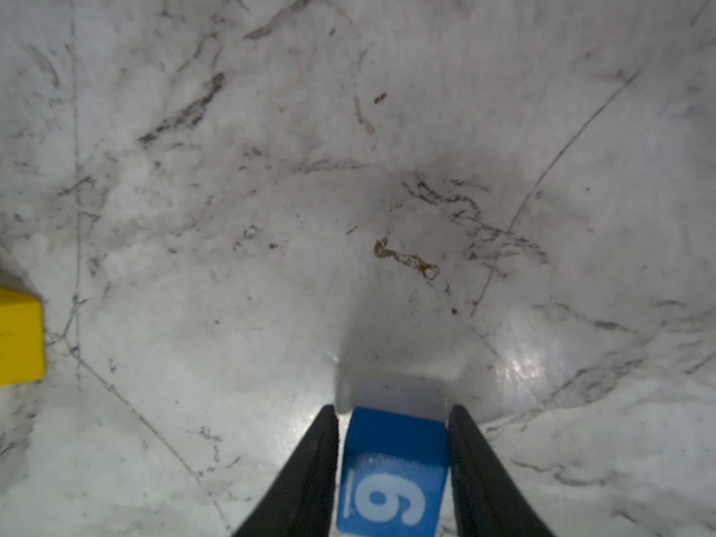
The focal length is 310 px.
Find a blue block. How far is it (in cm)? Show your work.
Location: (396, 446)
Edge pixels: (342, 468), (444, 486)
Size in the image = sqrt((444 - 342)**2 + (486 - 468)**2) = 104 px
Physical size ~ 2.8 cm
Depth = focal length * physical size / size in the image = 310 * 2.8 / 104 = 8.3 cm
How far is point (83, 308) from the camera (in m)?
0.101
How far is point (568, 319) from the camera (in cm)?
8.7
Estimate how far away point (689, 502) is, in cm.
9.7
